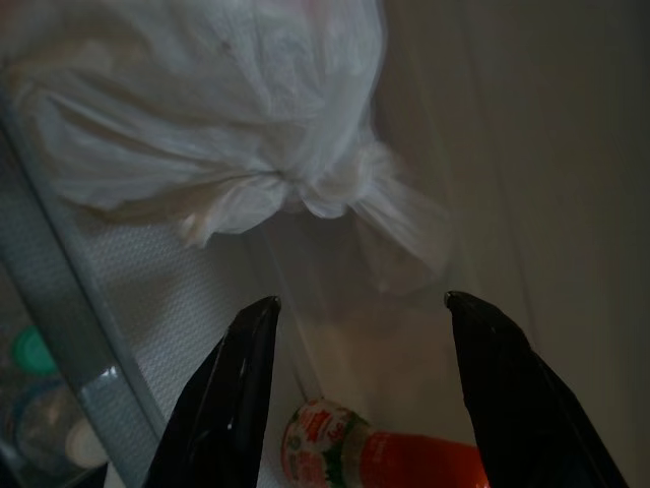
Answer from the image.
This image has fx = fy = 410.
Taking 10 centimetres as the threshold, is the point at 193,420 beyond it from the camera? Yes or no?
No
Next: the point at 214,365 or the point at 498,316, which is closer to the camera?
The point at 214,365
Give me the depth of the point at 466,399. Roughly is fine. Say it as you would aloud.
Ten centimetres
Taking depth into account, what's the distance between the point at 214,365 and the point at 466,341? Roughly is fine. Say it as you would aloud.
Six centimetres
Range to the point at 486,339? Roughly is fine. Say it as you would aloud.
Eight centimetres
